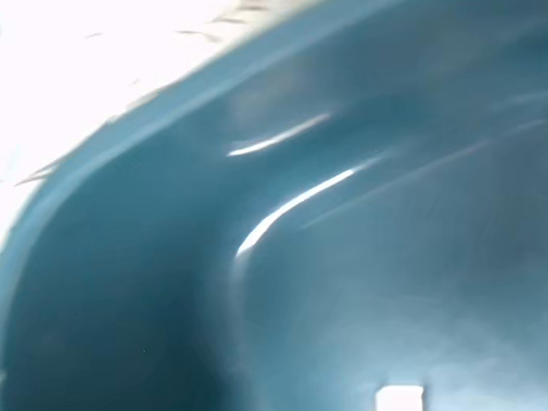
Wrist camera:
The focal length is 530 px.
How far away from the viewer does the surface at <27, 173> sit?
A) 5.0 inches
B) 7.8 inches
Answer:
B
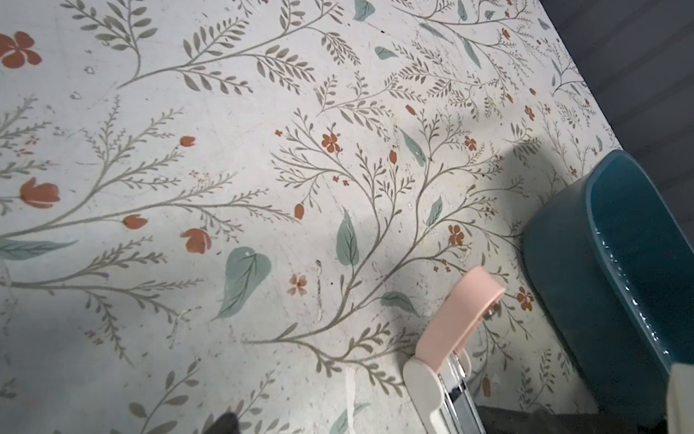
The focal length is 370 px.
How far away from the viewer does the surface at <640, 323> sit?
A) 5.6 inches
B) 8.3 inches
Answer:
B
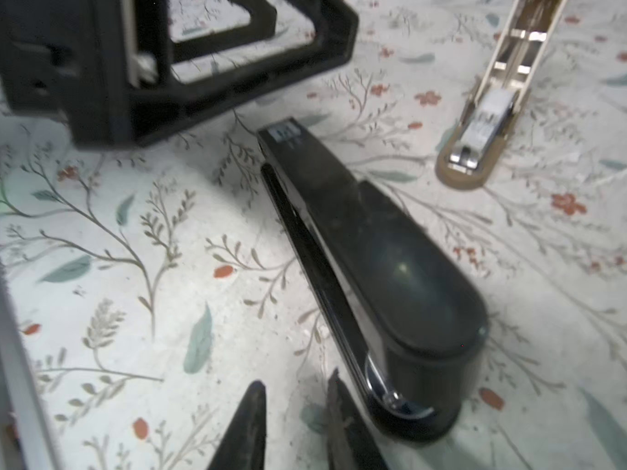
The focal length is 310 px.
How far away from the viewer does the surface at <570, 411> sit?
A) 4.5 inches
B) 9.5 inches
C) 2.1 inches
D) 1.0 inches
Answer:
A
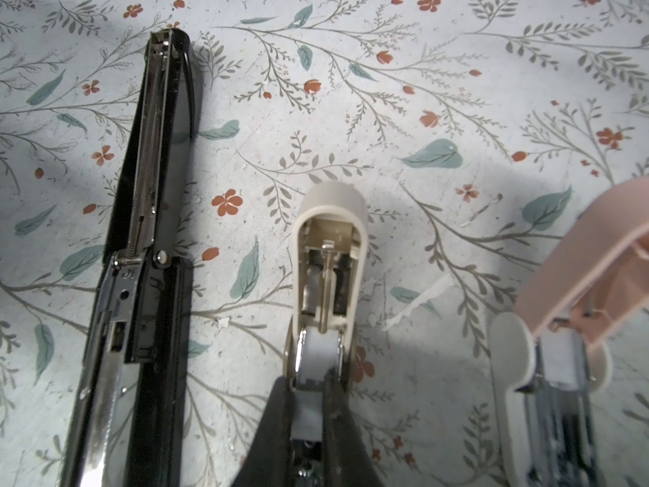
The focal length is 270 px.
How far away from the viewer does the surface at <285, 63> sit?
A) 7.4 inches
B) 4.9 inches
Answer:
A
